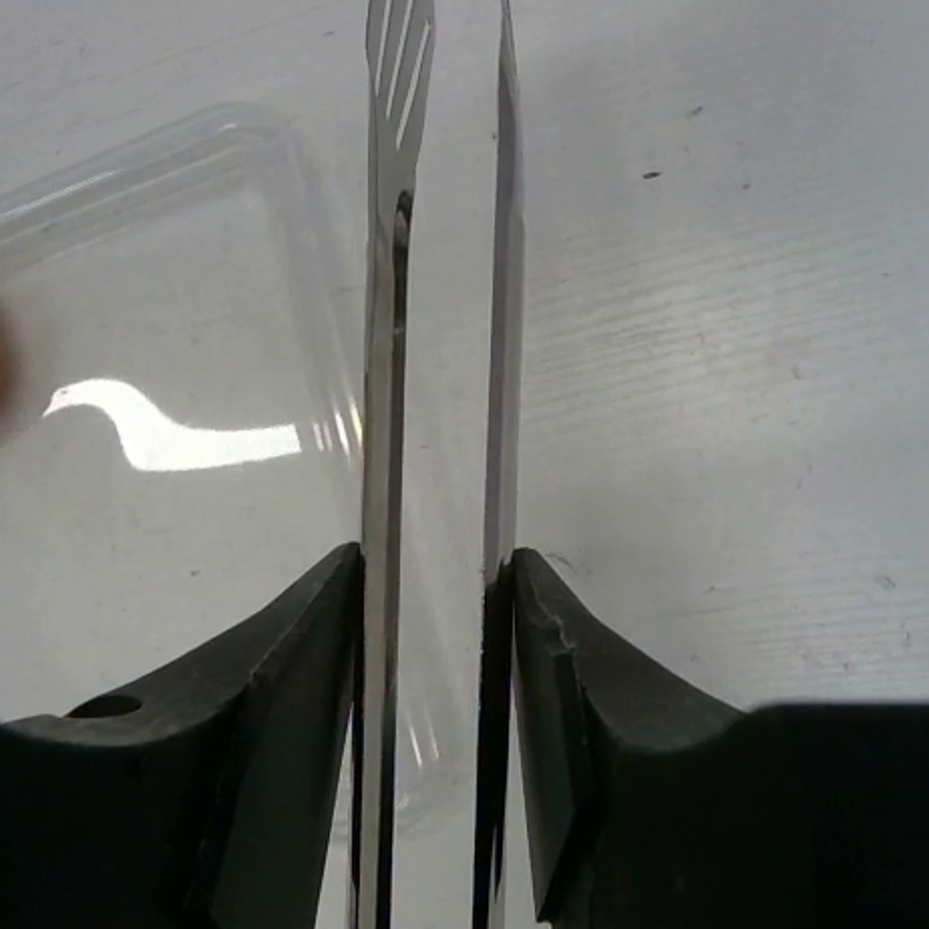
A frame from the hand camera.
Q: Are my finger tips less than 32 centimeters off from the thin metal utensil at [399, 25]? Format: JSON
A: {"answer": true}
